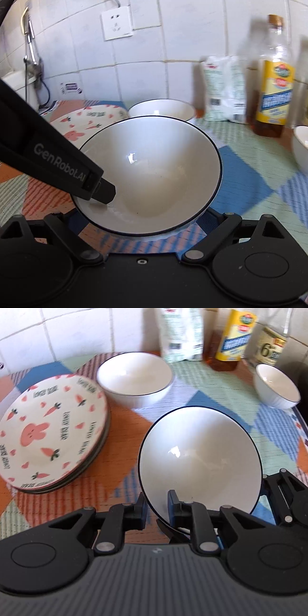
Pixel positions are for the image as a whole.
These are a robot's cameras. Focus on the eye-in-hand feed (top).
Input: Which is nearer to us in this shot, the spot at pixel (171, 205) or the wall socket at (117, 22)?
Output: the spot at pixel (171, 205)
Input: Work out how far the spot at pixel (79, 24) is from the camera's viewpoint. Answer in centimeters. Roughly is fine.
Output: 40 cm
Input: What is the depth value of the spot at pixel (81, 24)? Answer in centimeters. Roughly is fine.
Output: 40 cm
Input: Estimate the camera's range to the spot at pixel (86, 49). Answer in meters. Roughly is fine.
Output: 0.45 m
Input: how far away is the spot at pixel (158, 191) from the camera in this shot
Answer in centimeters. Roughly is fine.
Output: 15 cm
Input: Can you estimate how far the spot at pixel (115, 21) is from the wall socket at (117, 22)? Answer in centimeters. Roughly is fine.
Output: 1 cm
